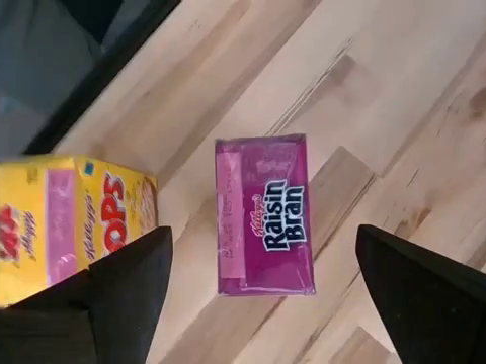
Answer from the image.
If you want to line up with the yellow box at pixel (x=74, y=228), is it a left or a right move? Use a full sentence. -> The yellow box at pixel (x=74, y=228) is positioned to the gripper's left.
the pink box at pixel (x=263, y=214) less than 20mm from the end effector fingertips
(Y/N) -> N
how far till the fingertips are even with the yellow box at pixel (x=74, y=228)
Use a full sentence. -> Measured along the approach axis, the fingertips are short of the yellow box at pixel (x=74, y=228) by 40mm.
